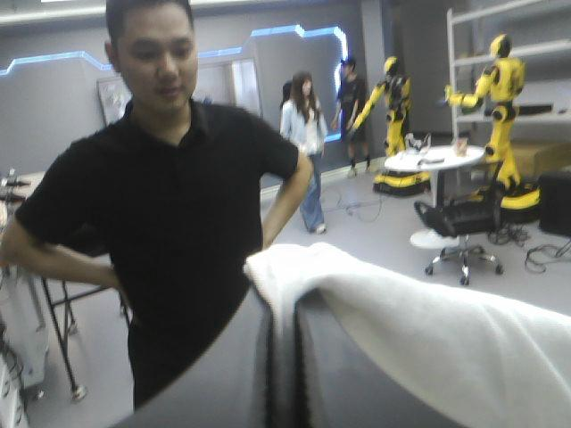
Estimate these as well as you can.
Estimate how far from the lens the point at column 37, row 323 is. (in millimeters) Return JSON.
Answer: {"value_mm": 3198}
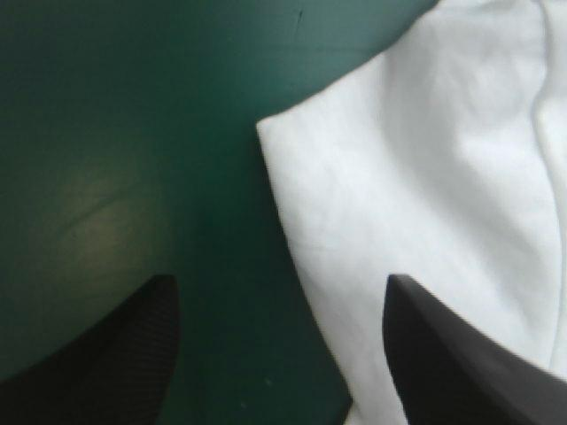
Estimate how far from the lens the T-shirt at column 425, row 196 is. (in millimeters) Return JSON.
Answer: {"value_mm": 152}
